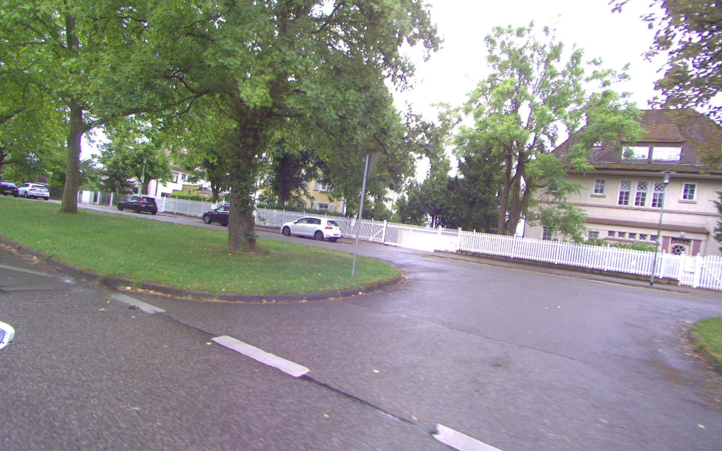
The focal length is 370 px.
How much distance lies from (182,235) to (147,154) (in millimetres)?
30786

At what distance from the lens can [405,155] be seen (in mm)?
9047

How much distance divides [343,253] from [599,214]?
69.7ft

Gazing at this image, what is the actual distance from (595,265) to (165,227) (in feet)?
73.8

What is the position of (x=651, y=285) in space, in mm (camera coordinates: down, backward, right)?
(2222, -17053, 13264)

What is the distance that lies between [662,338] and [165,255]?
11.1 m

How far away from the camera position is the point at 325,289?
7826 mm

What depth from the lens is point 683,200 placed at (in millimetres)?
24439

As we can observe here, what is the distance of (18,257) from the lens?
8.71 meters

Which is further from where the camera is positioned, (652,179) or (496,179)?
(496,179)

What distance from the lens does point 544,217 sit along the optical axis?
23088 mm

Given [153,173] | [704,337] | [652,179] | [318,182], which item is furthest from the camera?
[153,173]

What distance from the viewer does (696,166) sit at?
260 inches

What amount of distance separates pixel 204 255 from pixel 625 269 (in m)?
20.8

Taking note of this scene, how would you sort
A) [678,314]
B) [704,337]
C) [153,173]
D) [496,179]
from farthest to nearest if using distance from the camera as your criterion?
[153,173] → [496,179] → [678,314] → [704,337]

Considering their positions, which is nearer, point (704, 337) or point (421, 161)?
point (704, 337)

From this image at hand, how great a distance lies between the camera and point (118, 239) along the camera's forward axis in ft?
39.2

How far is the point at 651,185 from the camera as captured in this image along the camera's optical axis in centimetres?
2524

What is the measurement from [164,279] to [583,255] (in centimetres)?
2109

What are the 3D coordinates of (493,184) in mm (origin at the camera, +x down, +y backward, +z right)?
(-3948, -29886, 10505)

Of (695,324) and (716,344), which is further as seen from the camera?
(695,324)

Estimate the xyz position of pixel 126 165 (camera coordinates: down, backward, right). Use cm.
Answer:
(-752, -4169, -2650)

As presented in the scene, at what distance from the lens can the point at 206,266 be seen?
8754 mm
